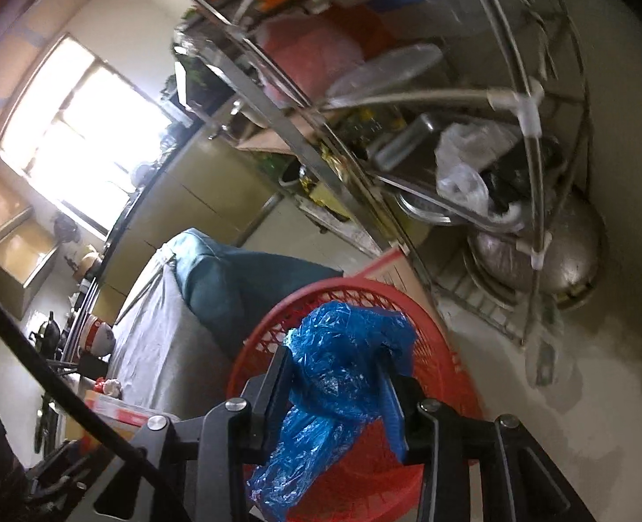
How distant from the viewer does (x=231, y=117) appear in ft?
2.616

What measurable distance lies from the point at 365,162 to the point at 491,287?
37.3 cm

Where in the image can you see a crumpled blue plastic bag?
(333, 368)

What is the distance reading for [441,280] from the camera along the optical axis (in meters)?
0.718

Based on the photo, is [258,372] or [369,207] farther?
[369,207]

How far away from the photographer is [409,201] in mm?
393

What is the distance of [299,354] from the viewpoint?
0.113 meters

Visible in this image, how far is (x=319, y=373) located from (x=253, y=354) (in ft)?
0.669

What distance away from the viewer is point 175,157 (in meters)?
1.352

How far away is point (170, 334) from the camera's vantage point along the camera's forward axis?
303mm

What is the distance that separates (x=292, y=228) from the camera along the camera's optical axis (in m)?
1.493

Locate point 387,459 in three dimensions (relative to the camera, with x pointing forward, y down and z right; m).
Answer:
(0.219, 0.205, 0.068)

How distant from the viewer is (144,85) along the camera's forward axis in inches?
56.15

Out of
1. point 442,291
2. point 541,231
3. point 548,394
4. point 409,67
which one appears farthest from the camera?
point 442,291

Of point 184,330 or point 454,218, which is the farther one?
point 454,218

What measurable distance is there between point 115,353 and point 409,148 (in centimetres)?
88.5

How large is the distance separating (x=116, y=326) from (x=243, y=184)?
45.20 inches

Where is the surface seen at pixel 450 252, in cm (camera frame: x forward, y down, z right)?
(74.3, -3.1, 38.7)
